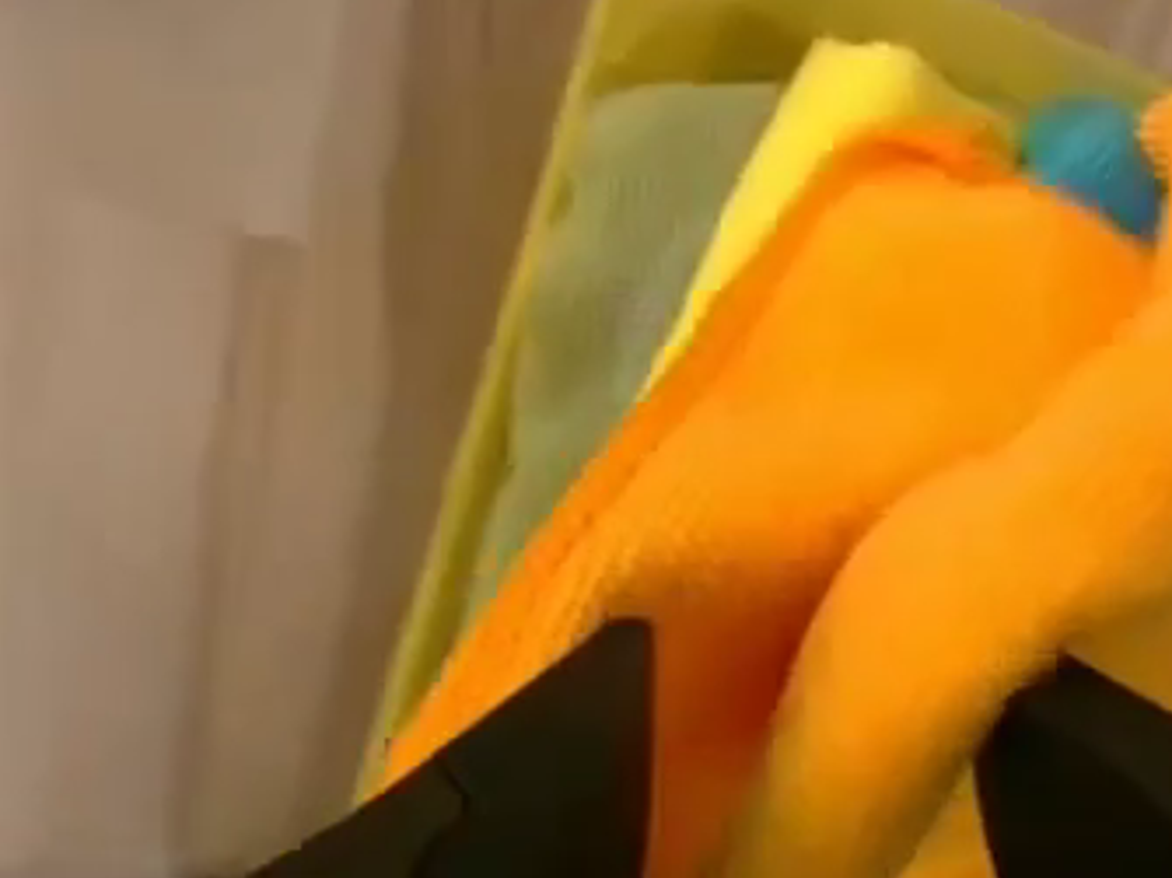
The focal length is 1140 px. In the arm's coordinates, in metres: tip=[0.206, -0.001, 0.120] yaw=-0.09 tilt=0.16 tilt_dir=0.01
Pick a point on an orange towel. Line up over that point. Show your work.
Orange towel: pixel (823, 732)
Spot straight below the gripper: (833, 680)
Error right in the image ≈ -0.006 m
Error up in the image ≈ 0.006 m (as if seen from straight overhead; perspective puts the point's pixel below the landing spot)
Image right, in the arm's axes = (cos(yaw), sin(yaw)) = (cos(-0.09), sin(-0.09)) = (0.996, -0.090)
Image up, in the arm's axes = (-sin(yaw), cos(yaw)) = (0.090, 0.996)
Move = error right × image right + error up × image up = -0.006 × (0.996, -0.090) + 0.006 × (0.090, 0.996) = (-0.005, 0.007) m
Goal = tip + move = (0.206, -0.001) + (-0.005, 0.007) = (0.201, 0.006) m
Length of the move = √((-0.005)² + 0.007²) = 0.009 m
Lined up before moving (within 0.02 m)? 0.009 < 0.02, so yes
